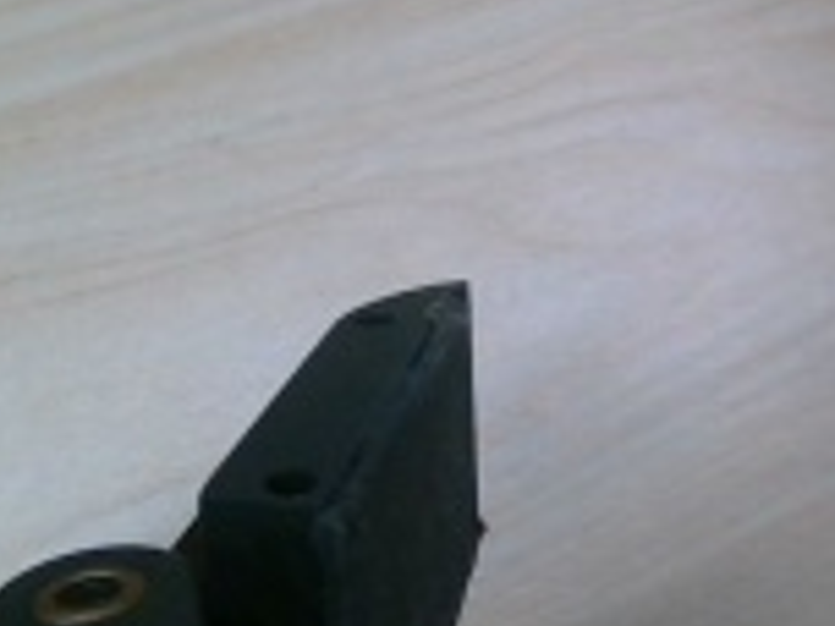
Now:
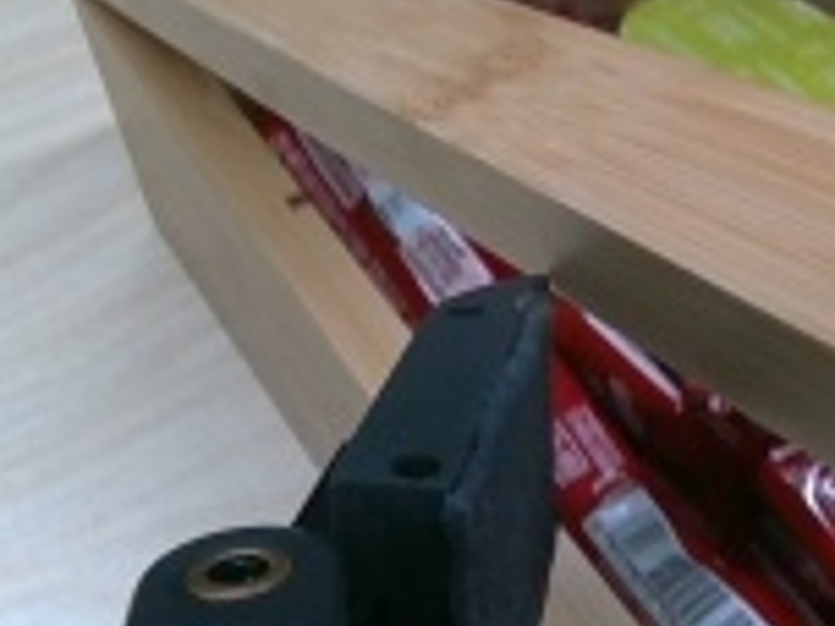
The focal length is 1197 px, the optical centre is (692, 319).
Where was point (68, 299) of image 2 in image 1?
out of view
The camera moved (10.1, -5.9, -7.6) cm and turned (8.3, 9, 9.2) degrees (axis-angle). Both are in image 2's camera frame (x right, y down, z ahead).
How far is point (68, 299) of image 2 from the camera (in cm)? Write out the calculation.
In image 1: out of view, so can't triangulate
Depth by eye: about 27.9 cm
